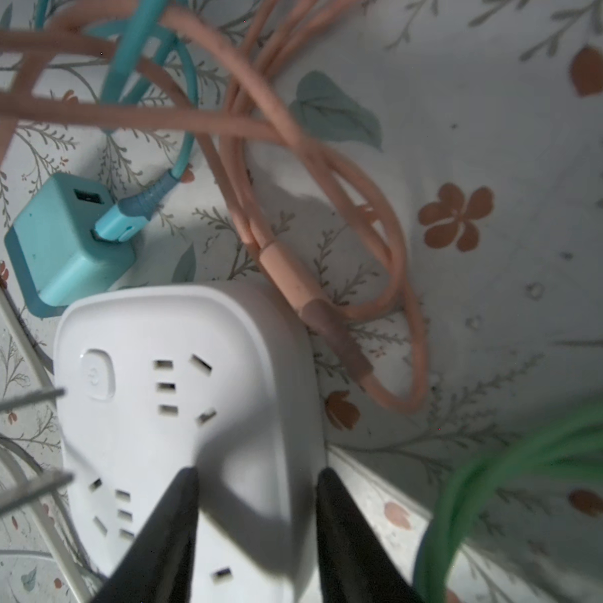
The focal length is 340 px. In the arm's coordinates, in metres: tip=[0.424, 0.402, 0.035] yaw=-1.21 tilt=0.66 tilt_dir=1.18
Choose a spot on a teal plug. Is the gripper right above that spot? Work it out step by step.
Teal plug: at (67, 265)
Where the gripper would land: (256, 486)
Error right in the picture ≈ -0.079 m
Error up in the picture ≈ 0.060 m
Picture right, in the arm's axes = (cos(yaw), sin(yaw)) = (cos(-1.21), sin(-1.21)) = (0.353, -0.936)
Picture up, in the arm's axes = (-sin(yaw), cos(yaw)) = (0.936, 0.353)
Move = error right · picture right + error up · picture up = -0.079 · (0.353, -0.936) + 0.060 · (0.936, 0.353) = (0.028, 0.095) m
Goal = tip + move = (0.424, 0.402) + (0.028, 0.095) = (0.452, 0.497) m
Distance to move = √(0.028² + 0.095²) = 0.099 m
Lined up (within 0.02 m)? 0.099 ≥ 0.02, so no
